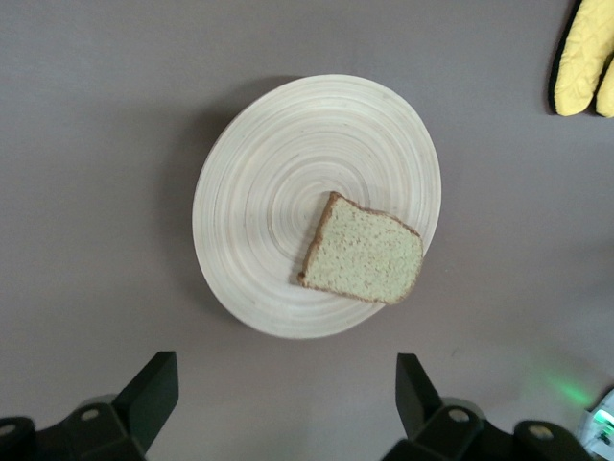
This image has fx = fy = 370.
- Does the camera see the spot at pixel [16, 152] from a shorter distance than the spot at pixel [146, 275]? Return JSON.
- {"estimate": true}
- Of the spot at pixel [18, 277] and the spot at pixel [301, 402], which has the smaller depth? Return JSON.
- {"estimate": "spot at pixel [18, 277]"}
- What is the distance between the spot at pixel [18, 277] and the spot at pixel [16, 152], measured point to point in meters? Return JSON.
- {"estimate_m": 0.12}
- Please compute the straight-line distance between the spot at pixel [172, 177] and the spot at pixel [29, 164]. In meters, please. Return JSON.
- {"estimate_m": 0.12}
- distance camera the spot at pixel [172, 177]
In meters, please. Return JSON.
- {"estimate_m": 0.38}
